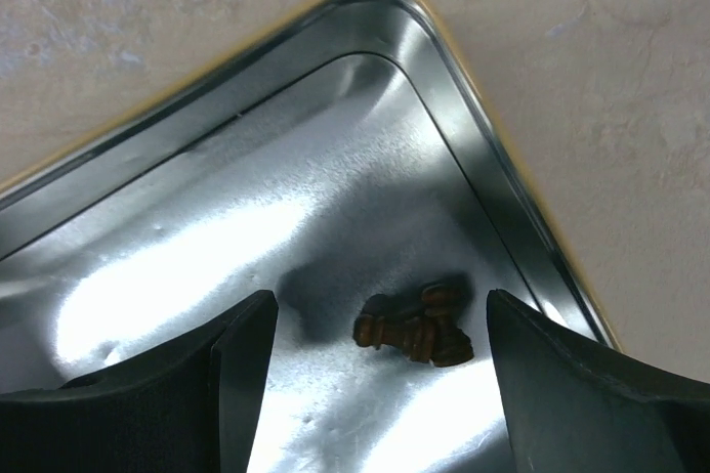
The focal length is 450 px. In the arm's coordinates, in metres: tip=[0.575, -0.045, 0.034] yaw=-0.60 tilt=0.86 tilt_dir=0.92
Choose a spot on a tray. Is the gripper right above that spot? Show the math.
Tray: at (311, 181)
Where the gripper would land: (378, 292)
Offset right in the picture ≈ -0.024 m
Offset up in the picture ≈ 0.040 m
Picture right, in the arm's axes = (cos(yaw), sin(yaw)) = (cos(-0.60), sin(-0.60)) = (0.825, -0.565)
Picture up, in the arm's axes = (-sin(yaw), cos(yaw)) = (0.565, 0.825)
Move = offset right × picture right + offset up × picture up = -0.024 × (0.825, -0.565) + 0.040 × (0.565, 0.825) = (0.003, 0.047) m
New position = tip + move = (0.575, -0.045) + (0.003, 0.047) = (0.578, 0.002) m
Length of the move = √(0.003² + 0.047²) = 0.047 m
Lined up (within 0.02 m)? 0.047 ≥ 0.02, so no
